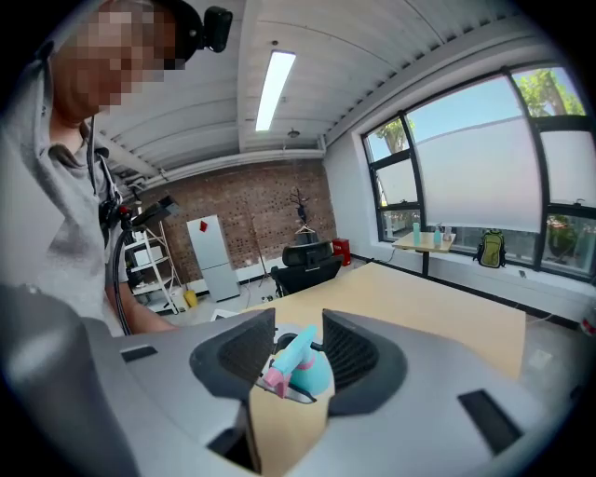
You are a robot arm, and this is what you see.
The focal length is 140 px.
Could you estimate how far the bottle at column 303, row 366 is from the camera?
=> 7.2 in
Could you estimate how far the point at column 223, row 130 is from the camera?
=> 70.8 in
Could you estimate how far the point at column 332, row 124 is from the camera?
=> 90.2 in
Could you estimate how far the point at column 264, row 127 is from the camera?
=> 63.1 in
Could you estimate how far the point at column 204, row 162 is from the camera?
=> 82.3 in
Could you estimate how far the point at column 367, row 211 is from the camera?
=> 98.7 in
